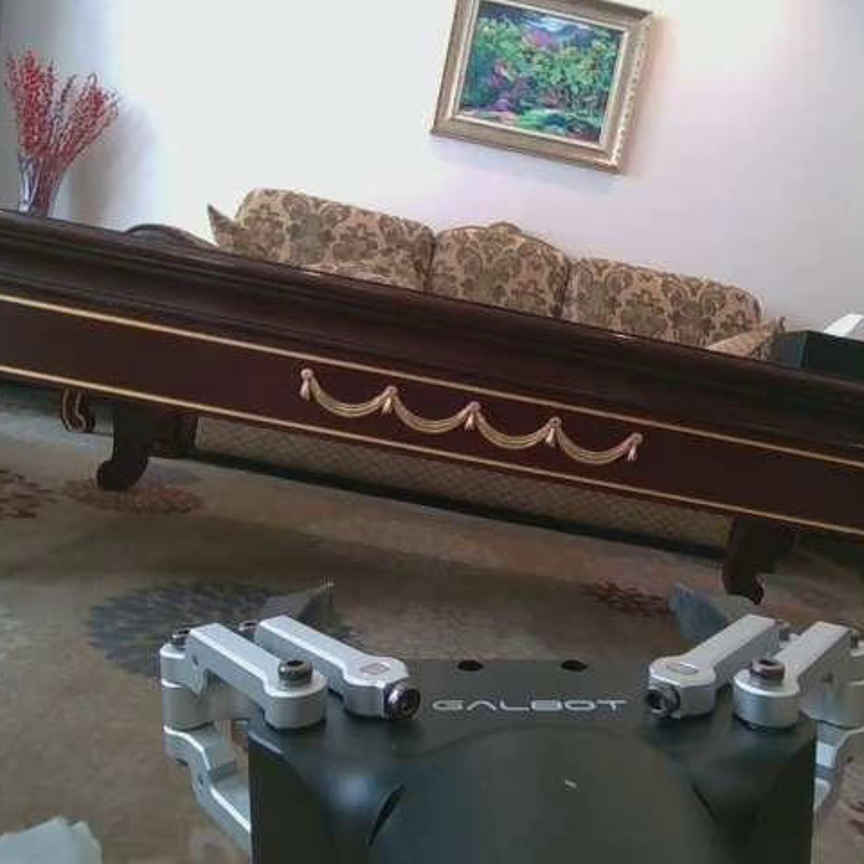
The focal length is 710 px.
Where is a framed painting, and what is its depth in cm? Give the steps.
Location: (540, 76)
Opposite edges: (449, 54), (636, 91)
Size in pixels = √((636 − 449)² + (91 − 54)²) = 191 px
True size ≈ 77.9 cm
Distance = focal length × true size ÷ size in pixels = 710 × 77.9 ÷ 191 = 289.6 cm
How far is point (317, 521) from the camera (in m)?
1.685
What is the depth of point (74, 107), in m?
2.774
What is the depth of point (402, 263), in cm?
258.8
